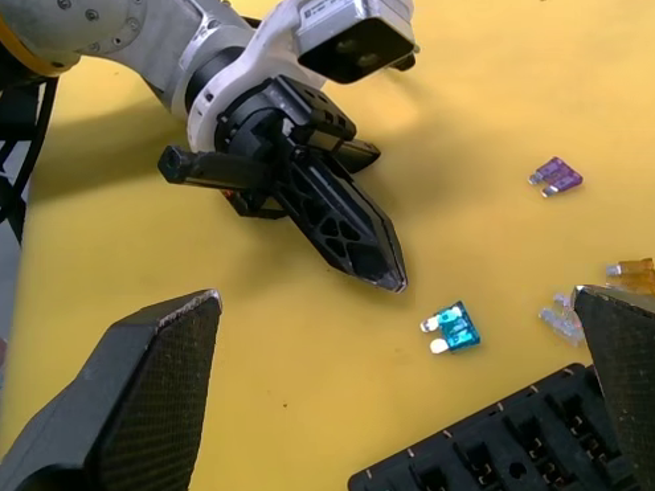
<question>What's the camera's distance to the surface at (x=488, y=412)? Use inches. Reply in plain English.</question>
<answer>The z-distance from the camera to the surface at (x=488, y=412) is 7.0 in.</answer>
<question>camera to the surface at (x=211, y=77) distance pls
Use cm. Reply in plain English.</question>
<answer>From the lens, the surface at (x=211, y=77) is about 24.7 cm away.</answer>
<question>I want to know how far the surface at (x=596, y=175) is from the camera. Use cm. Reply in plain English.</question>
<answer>The surface at (x=596, y=175) lies at roughly 25.2 cm from the camera.</answer>
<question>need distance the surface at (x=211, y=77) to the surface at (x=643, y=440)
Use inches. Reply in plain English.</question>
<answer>The real-world distance between the surface at (x=211, y=77) and the surface at (x=643, y=440) is approximately 8.9 in.</answer>
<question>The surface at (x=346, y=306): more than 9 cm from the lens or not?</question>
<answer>yes</answer>
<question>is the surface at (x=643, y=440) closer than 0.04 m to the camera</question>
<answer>no</answer>
